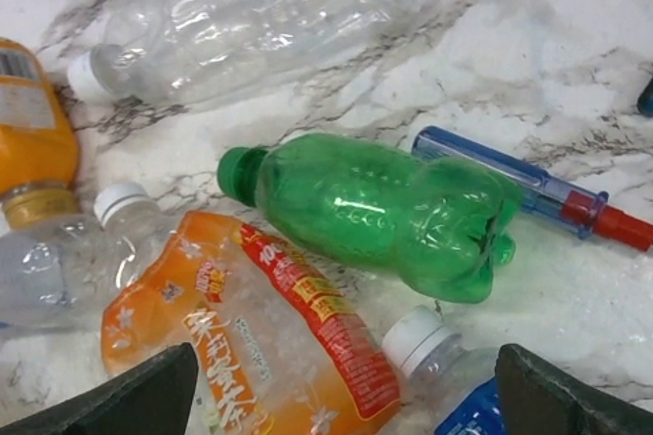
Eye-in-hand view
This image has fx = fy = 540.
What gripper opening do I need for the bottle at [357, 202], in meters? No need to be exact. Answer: approx. 0.05 m
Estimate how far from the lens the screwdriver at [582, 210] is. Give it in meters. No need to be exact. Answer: approx. 0.24 m
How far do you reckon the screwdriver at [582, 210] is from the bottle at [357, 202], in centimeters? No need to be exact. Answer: approx. 10 cm
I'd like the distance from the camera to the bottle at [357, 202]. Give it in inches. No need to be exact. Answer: approx. 9 in
